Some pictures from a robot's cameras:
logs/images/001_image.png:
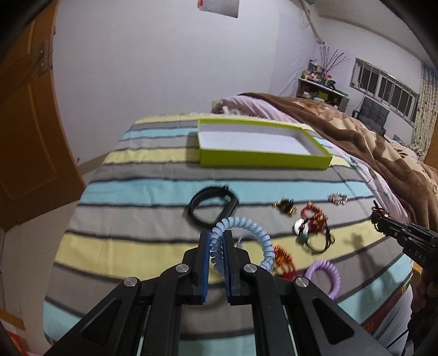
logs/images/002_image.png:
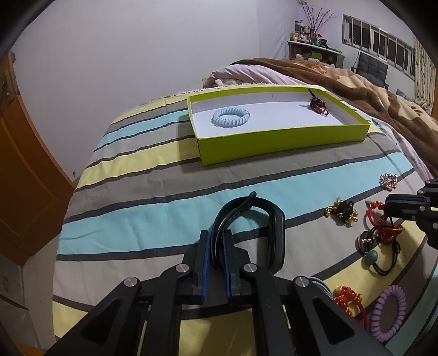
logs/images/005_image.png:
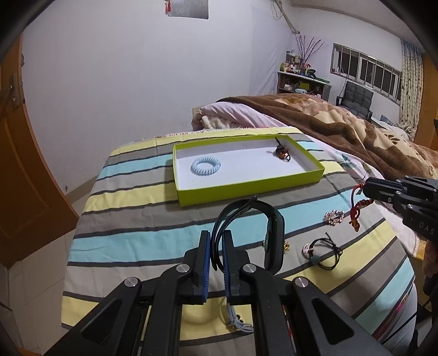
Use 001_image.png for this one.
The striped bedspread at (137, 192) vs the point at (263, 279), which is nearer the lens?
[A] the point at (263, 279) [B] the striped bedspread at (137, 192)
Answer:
[A] the point at (263, 279)
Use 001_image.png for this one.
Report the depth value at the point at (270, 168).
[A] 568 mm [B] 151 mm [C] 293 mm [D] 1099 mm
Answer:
[C] 293 mm
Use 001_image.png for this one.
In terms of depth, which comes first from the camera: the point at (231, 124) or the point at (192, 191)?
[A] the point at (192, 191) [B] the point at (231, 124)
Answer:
[A] the point at (192, 191)
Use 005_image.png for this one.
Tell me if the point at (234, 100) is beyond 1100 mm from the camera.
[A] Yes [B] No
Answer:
[B] No
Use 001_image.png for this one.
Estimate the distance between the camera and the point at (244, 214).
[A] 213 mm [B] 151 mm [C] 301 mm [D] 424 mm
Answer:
[A] 213 mm
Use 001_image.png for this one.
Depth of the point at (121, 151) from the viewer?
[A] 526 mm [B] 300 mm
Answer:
[B] 300 mm
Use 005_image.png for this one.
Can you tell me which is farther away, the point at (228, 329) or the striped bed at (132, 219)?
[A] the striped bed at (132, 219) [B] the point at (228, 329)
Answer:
[A] the striped bed at (132, 219)
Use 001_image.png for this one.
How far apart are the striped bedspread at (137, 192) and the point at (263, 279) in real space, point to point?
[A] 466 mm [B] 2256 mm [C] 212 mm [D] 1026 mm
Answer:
[C] 212 mm
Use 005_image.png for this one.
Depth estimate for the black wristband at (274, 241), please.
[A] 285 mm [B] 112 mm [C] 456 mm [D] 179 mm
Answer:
[B] 112 mm
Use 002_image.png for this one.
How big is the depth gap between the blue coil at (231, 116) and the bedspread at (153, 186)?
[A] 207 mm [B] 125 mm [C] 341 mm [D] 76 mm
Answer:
[D] 76 mm
